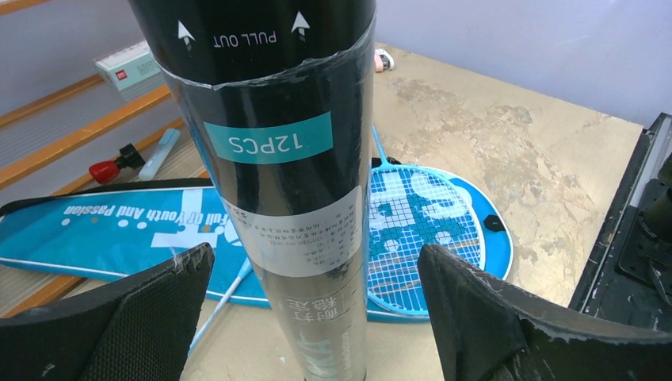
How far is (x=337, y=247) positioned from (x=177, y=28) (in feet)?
0.319

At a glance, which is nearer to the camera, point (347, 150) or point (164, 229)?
point (347, 150)

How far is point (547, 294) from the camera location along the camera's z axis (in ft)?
1.363

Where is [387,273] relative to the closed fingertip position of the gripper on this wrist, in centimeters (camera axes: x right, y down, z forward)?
(6.7, 7.5, 28.1)

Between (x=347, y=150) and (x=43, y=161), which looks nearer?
(x=347, y=150)

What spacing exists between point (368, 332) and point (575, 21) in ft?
2.161

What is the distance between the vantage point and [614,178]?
0.533m

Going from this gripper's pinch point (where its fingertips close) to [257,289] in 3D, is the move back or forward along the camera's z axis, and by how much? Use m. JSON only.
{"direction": "forward", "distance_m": 0.274}

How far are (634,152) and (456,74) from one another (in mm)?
363

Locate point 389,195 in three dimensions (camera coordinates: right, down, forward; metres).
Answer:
(0.073, 0.003, 0.514)

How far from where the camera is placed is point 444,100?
0.695 meters

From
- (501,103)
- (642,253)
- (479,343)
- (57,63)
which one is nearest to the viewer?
(479,343)

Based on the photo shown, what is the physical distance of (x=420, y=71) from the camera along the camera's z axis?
0.775 m

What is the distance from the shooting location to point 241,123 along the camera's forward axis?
3.56 inches

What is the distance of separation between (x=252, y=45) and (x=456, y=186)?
0.482 m

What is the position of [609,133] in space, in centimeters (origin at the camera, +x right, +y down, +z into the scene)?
(48.1, -10.7, 60.3)

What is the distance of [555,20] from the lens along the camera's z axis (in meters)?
0.635

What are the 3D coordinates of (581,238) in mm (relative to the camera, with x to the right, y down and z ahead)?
(332, 61, 465)

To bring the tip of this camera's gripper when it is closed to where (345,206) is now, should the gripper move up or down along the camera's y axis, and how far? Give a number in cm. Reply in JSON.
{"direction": "up", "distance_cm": 2.0}

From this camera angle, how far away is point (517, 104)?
2.207 ft

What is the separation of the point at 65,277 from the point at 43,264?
28 mm

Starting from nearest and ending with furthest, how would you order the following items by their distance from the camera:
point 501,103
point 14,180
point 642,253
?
point 14,180
point 642,253
point 501,103

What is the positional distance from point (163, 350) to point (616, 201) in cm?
61.4

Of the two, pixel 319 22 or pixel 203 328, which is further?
pixel 203 328

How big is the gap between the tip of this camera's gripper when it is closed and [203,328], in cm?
31.2

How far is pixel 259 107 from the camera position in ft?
0.283

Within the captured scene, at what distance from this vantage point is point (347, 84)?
94 mm
